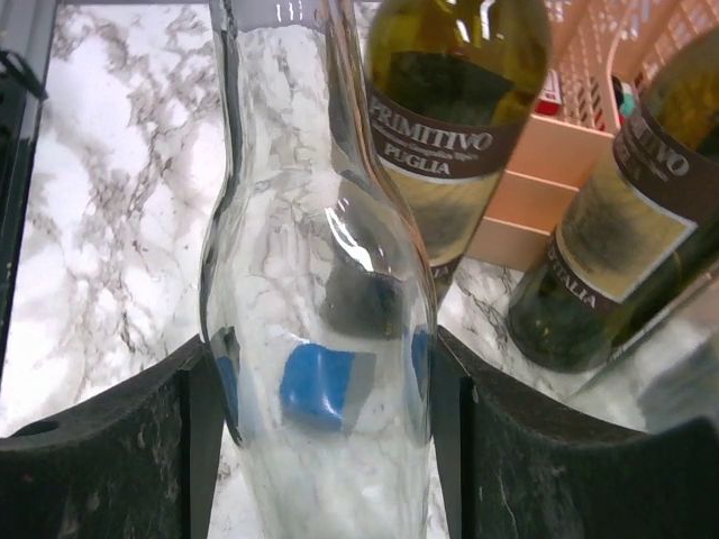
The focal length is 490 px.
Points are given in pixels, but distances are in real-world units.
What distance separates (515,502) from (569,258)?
21.7cm

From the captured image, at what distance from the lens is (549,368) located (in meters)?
0.317

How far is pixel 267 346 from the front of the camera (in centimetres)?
10.9

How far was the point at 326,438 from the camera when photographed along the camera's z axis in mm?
118

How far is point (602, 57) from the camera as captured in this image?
441 mm

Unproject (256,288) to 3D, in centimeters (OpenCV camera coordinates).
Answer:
(-2.2, 0.4, 10.6)

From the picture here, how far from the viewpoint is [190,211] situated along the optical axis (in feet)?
1.195

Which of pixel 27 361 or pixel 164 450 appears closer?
pixel 164 450

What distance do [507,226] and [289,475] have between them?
26.2cm

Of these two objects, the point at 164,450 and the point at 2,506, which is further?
the point at 164,450

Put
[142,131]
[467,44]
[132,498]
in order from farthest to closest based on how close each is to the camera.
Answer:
1. [142,131]
2. [467,44]
3. [132,498]

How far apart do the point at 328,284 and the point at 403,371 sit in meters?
0.030

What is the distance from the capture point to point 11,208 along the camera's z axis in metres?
0.342

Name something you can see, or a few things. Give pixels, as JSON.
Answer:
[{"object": "clear glass bottle", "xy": [319, 248]}]

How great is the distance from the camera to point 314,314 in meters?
0.107

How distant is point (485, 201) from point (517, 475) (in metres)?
0.174

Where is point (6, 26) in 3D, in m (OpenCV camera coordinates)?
(-0.358, -0.246, 0.482)

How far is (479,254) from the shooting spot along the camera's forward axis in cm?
36.7
